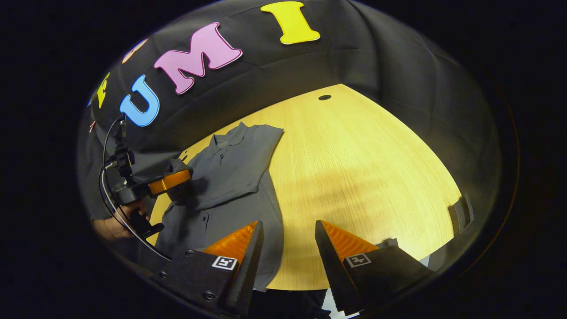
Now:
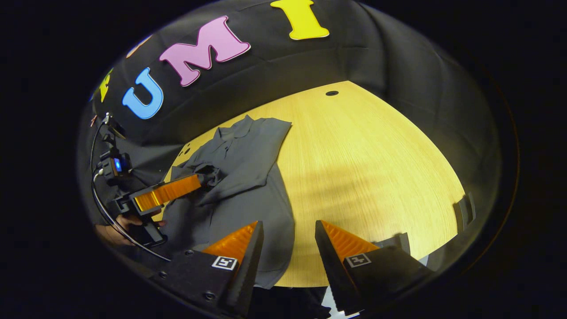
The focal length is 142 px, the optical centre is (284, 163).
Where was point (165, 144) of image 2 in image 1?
[163, 151]
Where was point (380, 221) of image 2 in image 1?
[369, 227]
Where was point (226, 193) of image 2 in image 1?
[220, 199]
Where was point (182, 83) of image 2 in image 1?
[177, 91]
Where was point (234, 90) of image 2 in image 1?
[228, 97]
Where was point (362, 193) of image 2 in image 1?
[351, 199]
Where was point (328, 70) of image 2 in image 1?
[321, 74]
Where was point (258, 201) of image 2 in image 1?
[250, 208]
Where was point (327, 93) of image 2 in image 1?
[319, 97]
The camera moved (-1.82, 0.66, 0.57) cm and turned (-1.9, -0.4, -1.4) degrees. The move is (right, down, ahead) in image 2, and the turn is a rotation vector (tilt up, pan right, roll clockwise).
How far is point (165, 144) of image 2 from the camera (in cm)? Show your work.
Match in image 1: (163, 151)
Lens distortion: too large to triangulate
Estimated depth ≈ 73.0 cm
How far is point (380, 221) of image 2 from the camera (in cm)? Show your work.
Match in image 1: (369, 227)
Lens distortion: too large to triangulate
Estimated depth ≈ 16.0 cm
